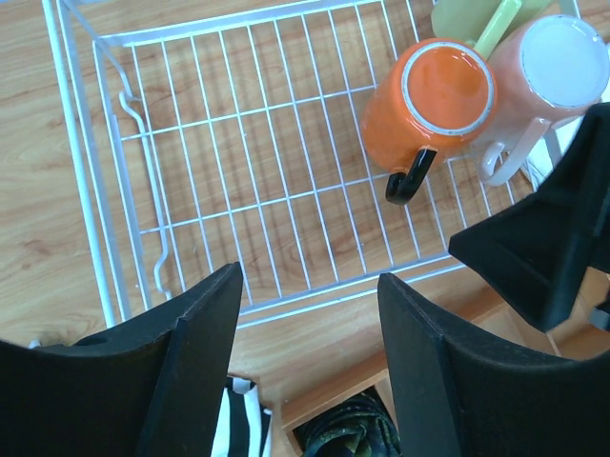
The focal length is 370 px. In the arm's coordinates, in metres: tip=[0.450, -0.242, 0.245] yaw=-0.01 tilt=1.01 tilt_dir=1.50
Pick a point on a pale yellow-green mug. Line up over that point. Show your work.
Pale yellow-green mug: at (468, 20)
Where the gripper would land: (290, 279)
Offset right in the picture ≈ 0.143 m
Offset up in the picture ≈ 0.222 m
Picture right, in the arm's axes = (cos(yaw), sin(yaw)) = (cos(-0.01), sin(-0.01)) = (1.000, -0.010)
Picture up, in the arm's axes = (-sin(yaw), cos(yaw)) = (0.010, 1.000)
Move = offset right × picture right + offset up × picture up = 0.143 × (1.000, -0.010) + 0.222 × (0.010, 1.000) = (0.145, 0.221) m
Target = tip + move = (0.450, -0.242) + (0.145, 0.221) = (0.595, -0.021) m
Length of the move = √(0.145² + 0.221²) = 0.264 m
Lined up to begin with (within 0.02 m)? 0.264 ≥ 0.02, so no
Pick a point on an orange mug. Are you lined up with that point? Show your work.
Orange mug: at (434, 99)
Where the gripper would land: (290, 279)
Offset right in the picture ≈ 0.095 m
Offset up in the picture ≈ 0.129 m
Picture right, in the arm's axes = (cos(yaw), sin(yaw)) = (cos(-0.01), sin(-0.01)) = (1.000, -0.010)
Picture up, in the arm's axes = (-sin(yaw), cos(yaw)) = (0.010, 1.000)
Move = offset right × picture right + offset up × picture up = 0.095 × (1.000, -0.010) + 0.129 × (0.010, 1.000) = (0.096, 0.128) m
Target = tip + move = (0.450, -0.242) + (0.096, 0.128) = (0.546, -0.114) m
Length of the move = √(0.096² + 0.128²) = 0.160 m
Lined up (within 0.02 m)? 0.160 ≥ 0.02, so no
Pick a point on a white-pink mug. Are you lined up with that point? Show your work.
White-pink mug: at (554, 71)
Where the gripper would land: (290, 279)
Offset right in the picture ≈ 0.183 m
Offset up in the picture ≈ 0.154 m
Picture right, in the arm's axes = (cos(yaw), sin(yaw)) = (cos(-0.01), sin(-0.01)) = (1.000, -0.010)
Picture up, in the arm's axes = (-sin(yaw), cos(yaw)) = (0.010, 1.000)
Move = offset right × picture right + offset up × picture up = 0.183 × (1.000, -0.010) + 0.154 × (0.010, 1.000) = (0.185, 0.152) m
Target = tip + move = (0.450, -0.242) + (0.185, 0.152) = (0.635, -0.090) m
Length of the move = √(0.185² + 0.152²) = 0.239 m
Lined up (within 0.02 m)? 0.239 ≥ 0.02, so no
